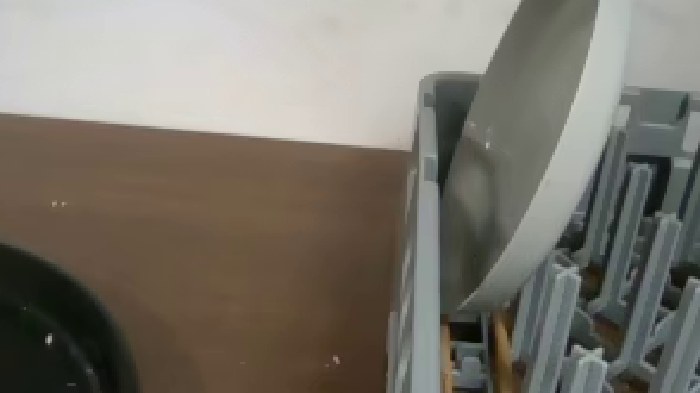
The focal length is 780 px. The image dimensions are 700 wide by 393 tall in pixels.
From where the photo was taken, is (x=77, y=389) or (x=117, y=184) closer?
(x=77, y=389)

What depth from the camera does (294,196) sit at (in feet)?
1.789

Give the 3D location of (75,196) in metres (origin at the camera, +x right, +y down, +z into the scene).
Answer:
(-0.187, 0.000, 0.528)

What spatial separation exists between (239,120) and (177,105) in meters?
0.052

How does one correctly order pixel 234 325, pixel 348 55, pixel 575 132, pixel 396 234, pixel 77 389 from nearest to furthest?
pixel 575 132, pixel 77 389, pixel 234 325, pixel 396 234, pixel 348 55

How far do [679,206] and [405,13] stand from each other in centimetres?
24.8

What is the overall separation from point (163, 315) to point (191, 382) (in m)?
0.058

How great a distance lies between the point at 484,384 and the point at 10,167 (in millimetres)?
389

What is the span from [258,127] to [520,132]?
0.285m

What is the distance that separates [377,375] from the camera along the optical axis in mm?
378

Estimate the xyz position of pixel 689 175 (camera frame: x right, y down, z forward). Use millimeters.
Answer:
(205, -13, 466)

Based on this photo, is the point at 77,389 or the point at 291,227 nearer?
the point at 77,389

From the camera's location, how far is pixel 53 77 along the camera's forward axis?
0.638 m

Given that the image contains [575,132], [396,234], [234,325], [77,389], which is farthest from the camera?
[396,234]

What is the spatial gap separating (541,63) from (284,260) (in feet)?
0.617

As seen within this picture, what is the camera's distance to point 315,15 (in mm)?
600

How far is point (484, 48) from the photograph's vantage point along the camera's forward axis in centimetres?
60.3

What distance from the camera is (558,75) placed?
1.236ft

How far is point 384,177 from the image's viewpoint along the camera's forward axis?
580 mm

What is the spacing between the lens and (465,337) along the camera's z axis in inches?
15.60

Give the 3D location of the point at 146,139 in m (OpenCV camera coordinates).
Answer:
(-0.163, -0.045, 0.621)

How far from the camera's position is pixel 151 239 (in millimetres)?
485

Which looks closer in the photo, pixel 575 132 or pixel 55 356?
pixel 575 132
